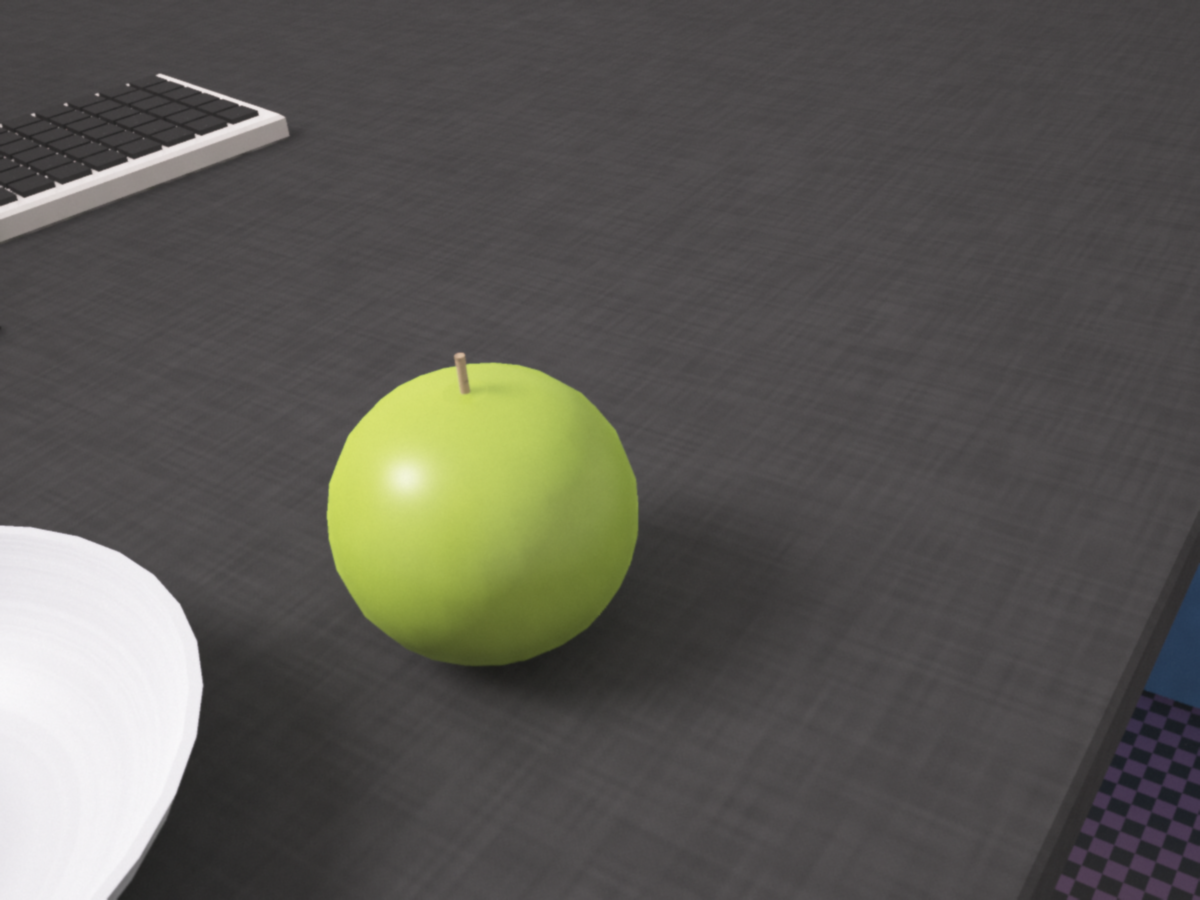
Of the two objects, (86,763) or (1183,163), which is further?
(1183,163)

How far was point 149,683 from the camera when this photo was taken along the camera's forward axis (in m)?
0.31

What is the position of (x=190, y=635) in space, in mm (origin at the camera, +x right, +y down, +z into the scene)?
(-95, 43, 298)

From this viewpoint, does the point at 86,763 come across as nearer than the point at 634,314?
Yes

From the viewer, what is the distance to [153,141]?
0.65m

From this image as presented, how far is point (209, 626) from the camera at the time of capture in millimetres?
357

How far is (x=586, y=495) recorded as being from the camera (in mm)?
301

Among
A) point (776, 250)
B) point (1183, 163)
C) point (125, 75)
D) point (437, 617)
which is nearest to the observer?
point (437, 617)

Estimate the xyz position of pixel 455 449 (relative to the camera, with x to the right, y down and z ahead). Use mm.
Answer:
(-33, 0, 296)

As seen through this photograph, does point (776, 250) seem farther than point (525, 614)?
Yes

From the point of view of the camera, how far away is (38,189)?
605 millimetres

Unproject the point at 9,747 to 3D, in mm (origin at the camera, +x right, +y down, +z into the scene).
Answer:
(-147, 74, 319)

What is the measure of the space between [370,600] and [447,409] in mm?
49

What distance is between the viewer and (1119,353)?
0.44 metres

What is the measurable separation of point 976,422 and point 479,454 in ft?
0.62

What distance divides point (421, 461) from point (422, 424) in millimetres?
11

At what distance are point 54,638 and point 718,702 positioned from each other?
0.562 ft

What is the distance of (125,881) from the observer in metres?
0.25

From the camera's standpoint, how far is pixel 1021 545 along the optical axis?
0.36 meters

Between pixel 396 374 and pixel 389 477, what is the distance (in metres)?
0.17

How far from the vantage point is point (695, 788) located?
0.30 metres

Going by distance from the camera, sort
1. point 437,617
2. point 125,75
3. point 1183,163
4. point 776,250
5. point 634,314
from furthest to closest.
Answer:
point 125,75 > point 1183,163 > point 776,250 > point 634,314 > point 437,617

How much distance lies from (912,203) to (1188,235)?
110 millimetres
